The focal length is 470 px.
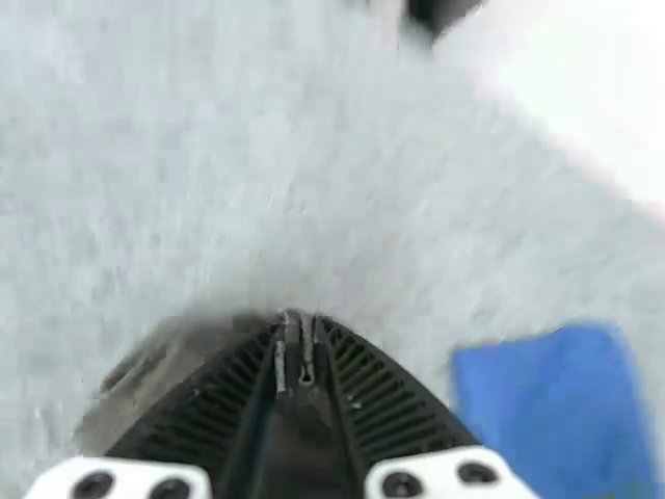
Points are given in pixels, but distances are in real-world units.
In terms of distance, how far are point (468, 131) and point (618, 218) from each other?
0.201m

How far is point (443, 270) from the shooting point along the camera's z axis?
1.062ft

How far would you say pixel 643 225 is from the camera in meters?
0.467

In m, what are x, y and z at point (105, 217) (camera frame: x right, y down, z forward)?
(-0.100, -0.013, 0.221)

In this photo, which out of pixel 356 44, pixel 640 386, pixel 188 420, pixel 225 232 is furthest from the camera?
pixel 640 386

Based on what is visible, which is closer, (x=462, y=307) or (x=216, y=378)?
(x=216, y=378)

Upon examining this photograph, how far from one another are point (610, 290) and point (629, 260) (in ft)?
0.152

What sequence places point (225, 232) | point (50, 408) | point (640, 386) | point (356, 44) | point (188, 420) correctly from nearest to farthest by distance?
1. point (188, 420)
2. point (50, 408)
3. point (225, 232)
4. point (356, 44)
5. point (640, 386)

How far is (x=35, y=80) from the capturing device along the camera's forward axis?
0.700ft

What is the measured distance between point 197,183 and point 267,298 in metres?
0.071

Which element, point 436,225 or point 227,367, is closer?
point 227,367

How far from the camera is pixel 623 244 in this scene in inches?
17.45

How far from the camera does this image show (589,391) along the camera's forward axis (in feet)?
1.155

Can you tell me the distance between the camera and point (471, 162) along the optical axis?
35.2 centimetres

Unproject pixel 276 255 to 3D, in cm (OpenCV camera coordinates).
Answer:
(-2.5, 0.6, 26.2)

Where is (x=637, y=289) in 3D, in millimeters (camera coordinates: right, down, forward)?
(296, 42, 445)

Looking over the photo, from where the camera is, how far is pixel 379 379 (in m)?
0.102

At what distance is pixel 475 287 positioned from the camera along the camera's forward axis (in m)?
0.338

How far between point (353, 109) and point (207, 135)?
100 mm

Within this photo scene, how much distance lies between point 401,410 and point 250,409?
0.029 meters

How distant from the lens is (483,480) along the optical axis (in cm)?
7.4

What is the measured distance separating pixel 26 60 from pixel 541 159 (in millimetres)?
366
